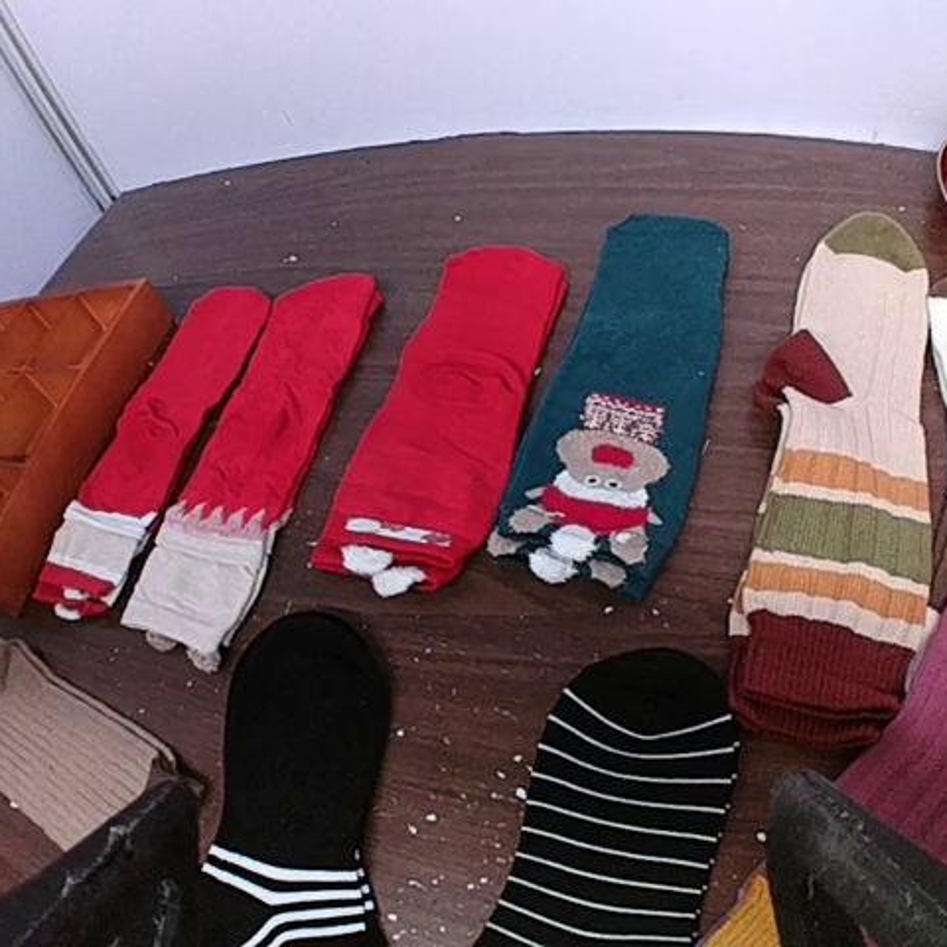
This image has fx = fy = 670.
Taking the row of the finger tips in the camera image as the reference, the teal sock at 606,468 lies above it.
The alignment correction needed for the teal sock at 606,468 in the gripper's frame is 62 mm right and 43 mm down.
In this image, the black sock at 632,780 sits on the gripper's right.
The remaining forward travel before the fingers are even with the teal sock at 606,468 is 239 mm.
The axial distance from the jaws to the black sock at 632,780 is 114 mm.
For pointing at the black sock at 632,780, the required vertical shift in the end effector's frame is down.
